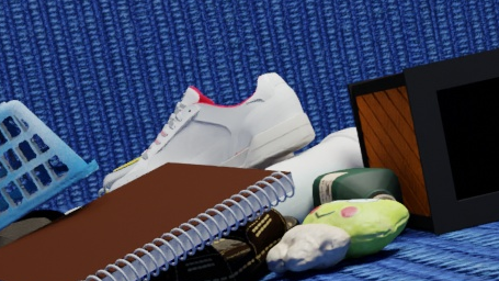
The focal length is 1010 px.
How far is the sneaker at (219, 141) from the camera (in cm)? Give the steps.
Edges: (104, 177), (314, 137)
True size across the view: about 22.6 cm
Size in pixels = sqrt((314 - 104)^2 + (177 - 137)^2) = 214 px
Depth = focal length * true size / size in pixels = 1010 * 22.6 / 214 = 106.7 cm
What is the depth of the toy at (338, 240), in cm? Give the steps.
Edges: (267, 255), (408, 211)
True size across the view: about 11.8 cm
Size in pixels = sqrt((408 - 267)^2 + (255 - 211)^2) = 148 px
Depth = focal length * true size / size in pixels = 1010 * 11.8 / 148 = 80.5 cm
